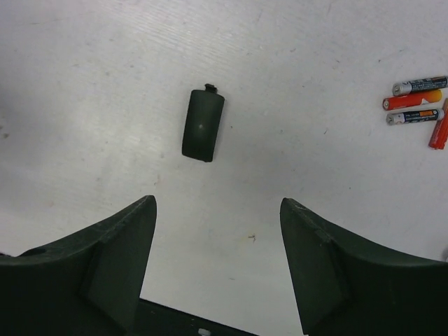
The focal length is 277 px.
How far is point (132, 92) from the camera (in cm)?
22.0
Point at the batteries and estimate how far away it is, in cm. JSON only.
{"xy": [416, 101], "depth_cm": 21.7}
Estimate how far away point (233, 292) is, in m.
0.277
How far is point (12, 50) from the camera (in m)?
0.208
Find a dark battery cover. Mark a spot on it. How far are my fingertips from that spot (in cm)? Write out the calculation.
Where the fingertips would meet: pixel (217, 202), depth ≈ 14.9 cm
Dark battery cover: pixel (204, 125), depth ≈ 21.7 cm
Forward = object depth - fingertip depth = 21.7 - 14.9 = 6.8 cm
Right of the fingertips ≈ -1.2 cm
Down from the fingertips ≈ -5.1 cm
Total distance = √(forward² + right² + down²) = √(6.8² + (-1.2)² + (-5.1)²) = 8.6 cm
